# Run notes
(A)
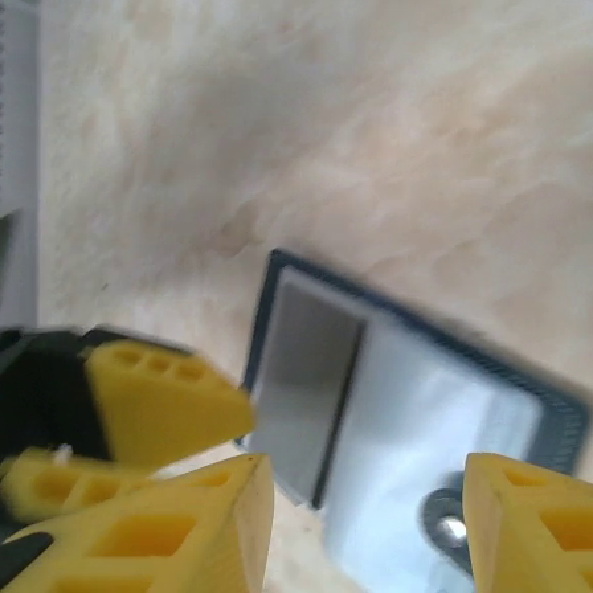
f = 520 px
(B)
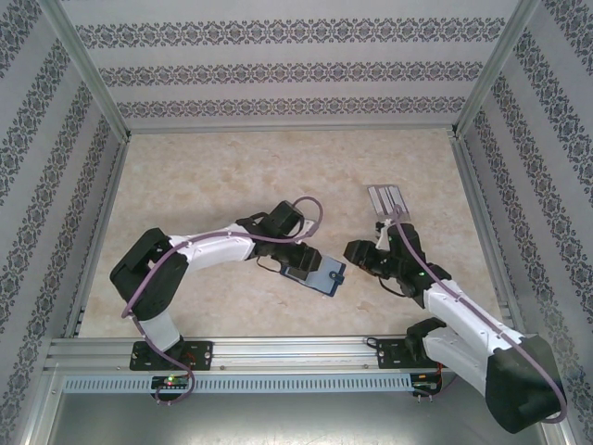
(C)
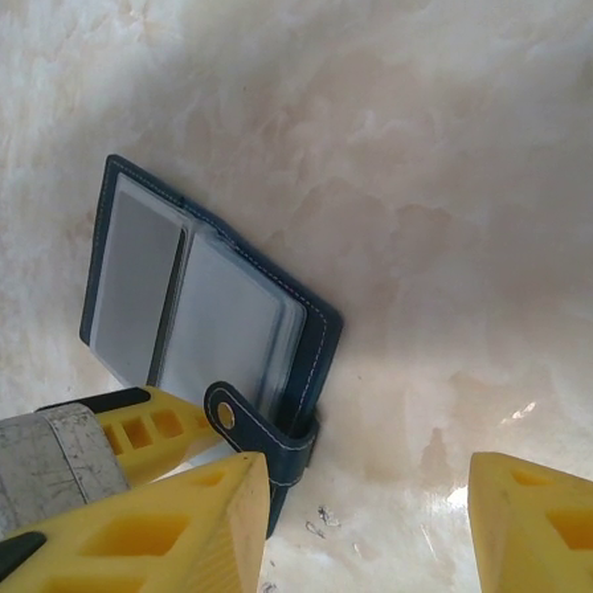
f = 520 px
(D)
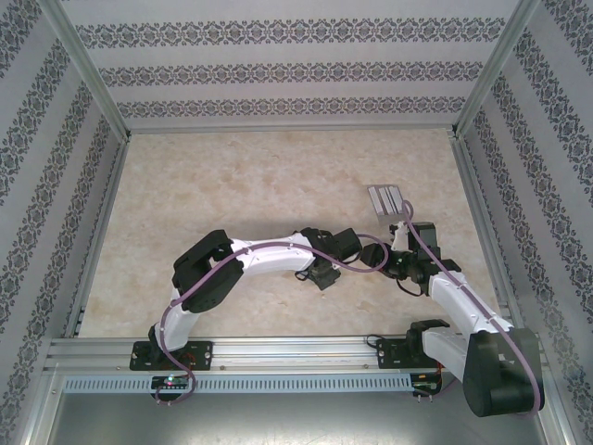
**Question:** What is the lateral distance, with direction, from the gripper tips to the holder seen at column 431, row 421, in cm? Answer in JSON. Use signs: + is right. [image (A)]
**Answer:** {"right_cm": 2.2}

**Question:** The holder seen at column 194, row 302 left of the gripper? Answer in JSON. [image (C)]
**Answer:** {"result": true}

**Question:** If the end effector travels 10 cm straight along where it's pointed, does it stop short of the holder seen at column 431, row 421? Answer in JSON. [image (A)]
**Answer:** {"result": false}

